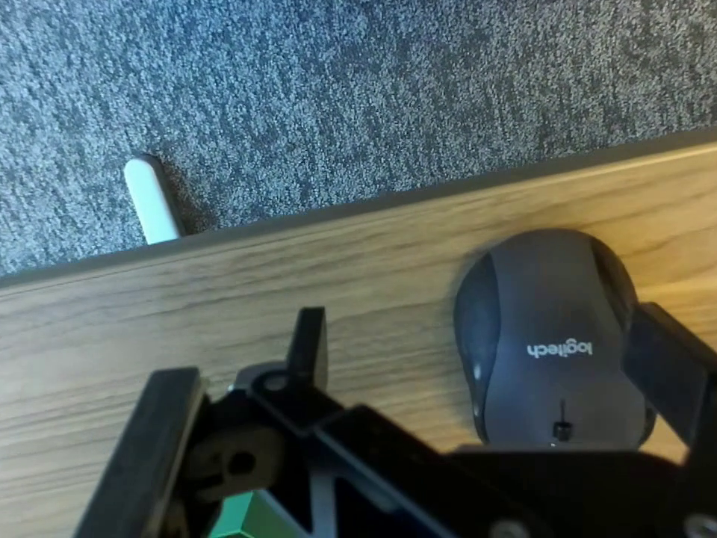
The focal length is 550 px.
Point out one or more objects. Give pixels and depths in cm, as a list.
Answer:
- desk (380,277): 22.1 cm
- mouse (551,322): 17.4 cm

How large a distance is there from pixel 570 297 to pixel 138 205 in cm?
98.5

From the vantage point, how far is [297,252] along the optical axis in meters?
0.221

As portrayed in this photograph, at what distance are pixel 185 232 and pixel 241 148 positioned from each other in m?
0.210

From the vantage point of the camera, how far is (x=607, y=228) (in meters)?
0.201

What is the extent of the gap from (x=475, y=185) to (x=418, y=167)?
77.0cm

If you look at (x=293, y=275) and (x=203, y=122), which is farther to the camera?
(x=203, y=122)

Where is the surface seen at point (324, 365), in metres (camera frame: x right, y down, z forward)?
(-0.009, 0.026, 0.146)

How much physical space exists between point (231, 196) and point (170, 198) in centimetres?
11.5

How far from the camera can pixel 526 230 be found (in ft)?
0.675

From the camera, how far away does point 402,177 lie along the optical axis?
975 millimetres

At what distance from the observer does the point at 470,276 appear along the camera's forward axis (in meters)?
0.202

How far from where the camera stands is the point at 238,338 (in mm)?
240

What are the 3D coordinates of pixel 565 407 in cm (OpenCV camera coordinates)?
(6.6, 4.4, 17.3)

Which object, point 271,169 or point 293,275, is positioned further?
point 271,169

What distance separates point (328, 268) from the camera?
222 mm

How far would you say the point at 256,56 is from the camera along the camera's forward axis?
92.4cm

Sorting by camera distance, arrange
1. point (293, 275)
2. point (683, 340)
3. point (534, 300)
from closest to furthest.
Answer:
point (683, 340) < point (534, 300) < point (293, 275)
